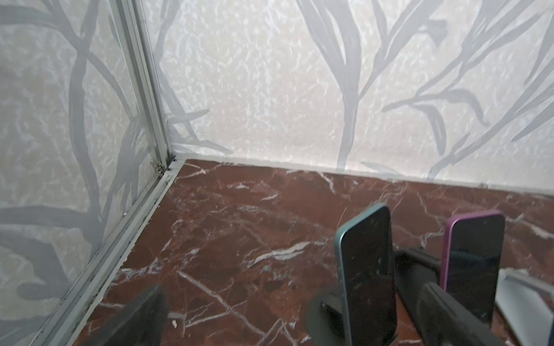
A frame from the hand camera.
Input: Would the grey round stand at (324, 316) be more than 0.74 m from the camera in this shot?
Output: No
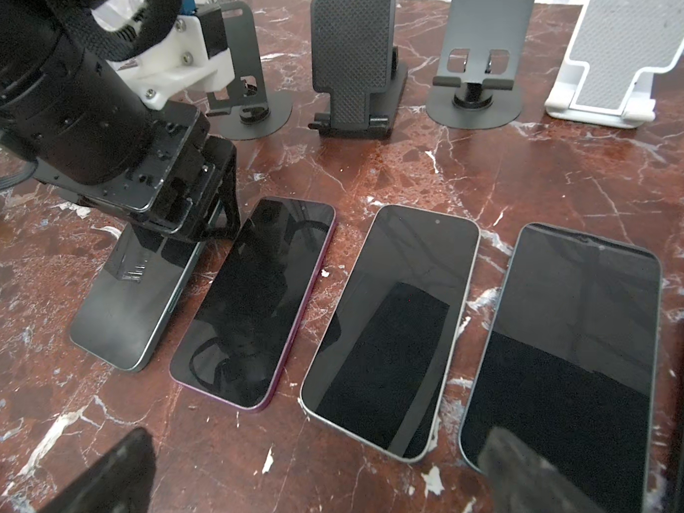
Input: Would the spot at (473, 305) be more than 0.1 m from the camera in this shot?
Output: Yes
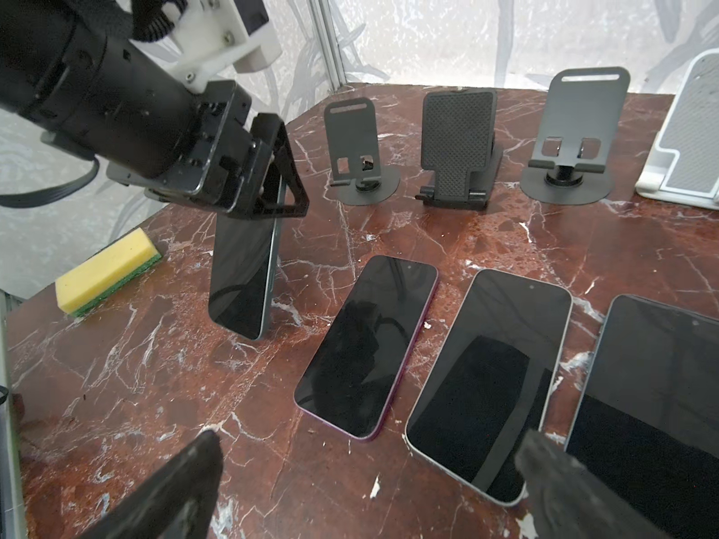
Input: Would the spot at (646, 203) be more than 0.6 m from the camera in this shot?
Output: No
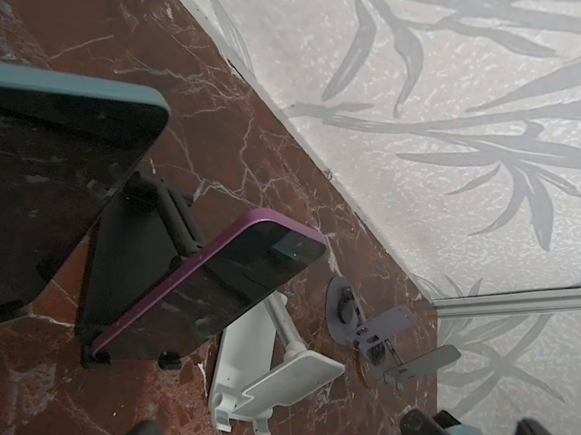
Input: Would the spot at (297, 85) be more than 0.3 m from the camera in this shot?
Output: Yes
